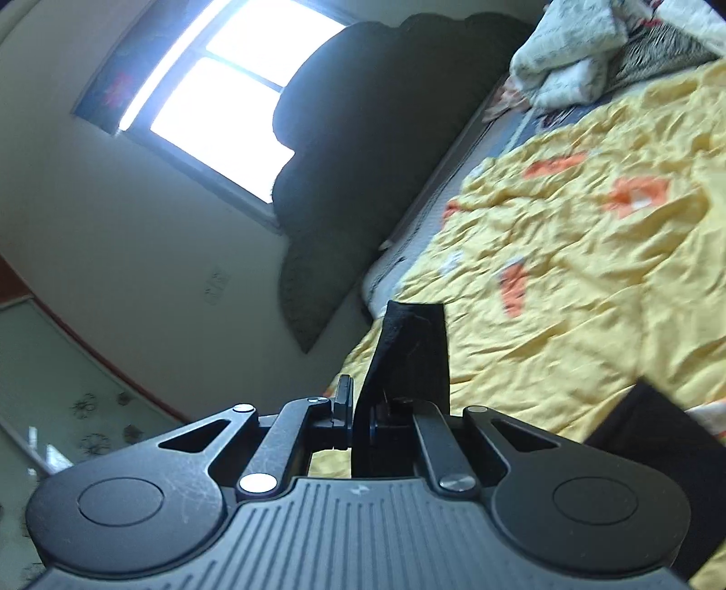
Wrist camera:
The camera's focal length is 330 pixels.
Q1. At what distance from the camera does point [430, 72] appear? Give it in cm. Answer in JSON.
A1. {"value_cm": 134.5}

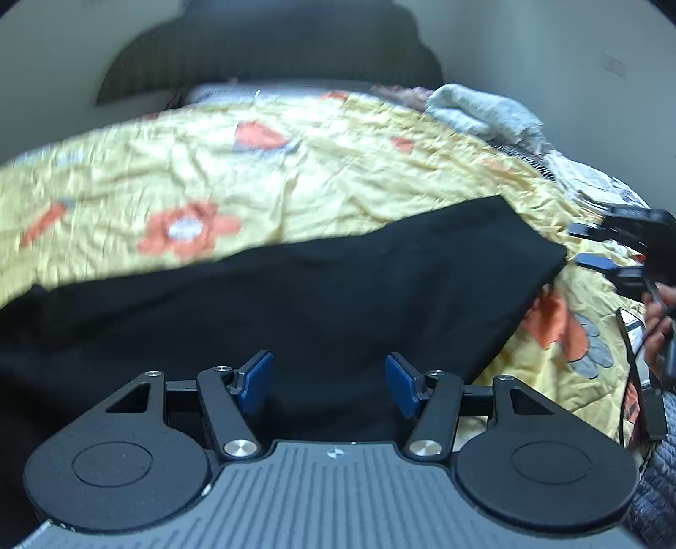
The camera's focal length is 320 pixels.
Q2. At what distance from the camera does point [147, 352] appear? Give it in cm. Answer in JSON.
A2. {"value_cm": 16.8}

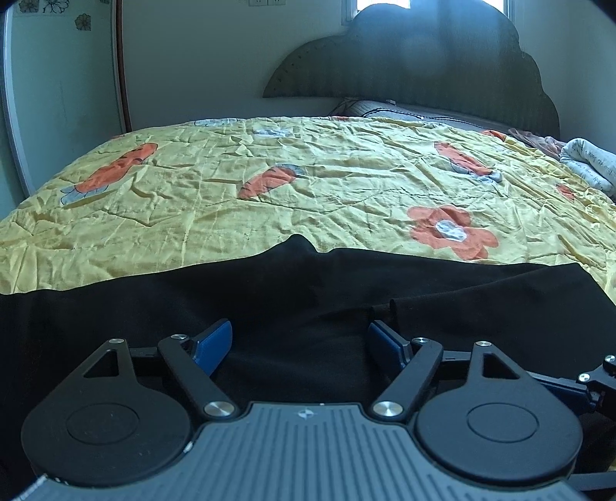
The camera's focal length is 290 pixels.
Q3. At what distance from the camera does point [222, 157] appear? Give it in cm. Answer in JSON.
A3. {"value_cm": 40.1}

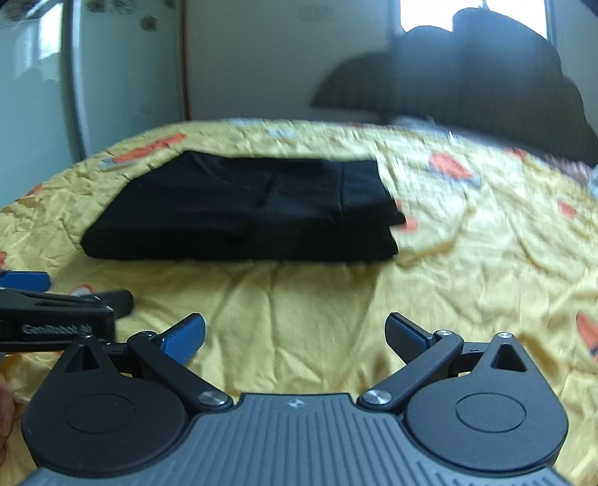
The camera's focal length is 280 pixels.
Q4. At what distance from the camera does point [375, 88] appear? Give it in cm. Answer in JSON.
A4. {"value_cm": 122.0}

